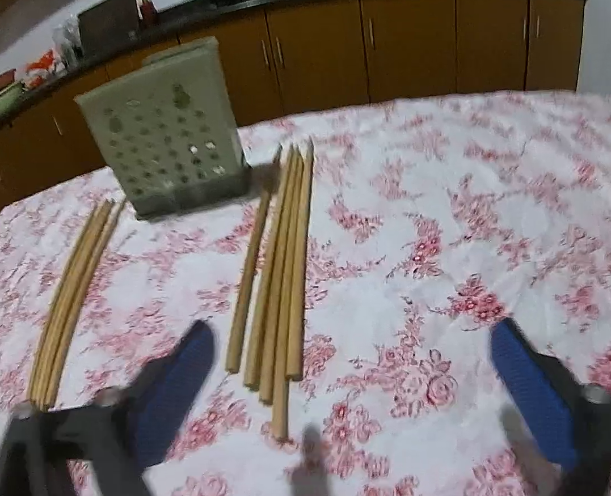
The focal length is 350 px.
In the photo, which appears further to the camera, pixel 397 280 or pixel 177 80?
pixel 177 80

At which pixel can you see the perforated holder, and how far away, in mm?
[169, 143], 286 mm

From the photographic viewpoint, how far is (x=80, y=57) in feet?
5.133

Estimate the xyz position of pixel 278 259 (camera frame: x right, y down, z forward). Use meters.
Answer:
(-0.020, 0.009, 0.251)

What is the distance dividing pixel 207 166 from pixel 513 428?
0.308 m

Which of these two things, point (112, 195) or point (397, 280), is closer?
point (397, 280)

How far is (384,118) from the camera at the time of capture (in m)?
0.399

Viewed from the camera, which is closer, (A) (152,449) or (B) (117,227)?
(A) (152,449)

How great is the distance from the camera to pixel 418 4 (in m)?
1.107

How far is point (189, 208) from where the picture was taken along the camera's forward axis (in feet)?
1.097

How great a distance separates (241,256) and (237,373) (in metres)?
0.099

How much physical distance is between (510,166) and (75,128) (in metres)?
1.836

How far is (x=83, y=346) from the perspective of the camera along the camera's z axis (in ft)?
0.754

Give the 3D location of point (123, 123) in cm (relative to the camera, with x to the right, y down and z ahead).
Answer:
(-16.4, -10.5, 26.5)

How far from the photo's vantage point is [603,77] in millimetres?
1066

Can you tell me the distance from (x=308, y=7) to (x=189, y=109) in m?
1.199

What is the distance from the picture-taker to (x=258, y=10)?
113.5cm

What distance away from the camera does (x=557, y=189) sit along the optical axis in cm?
24.8
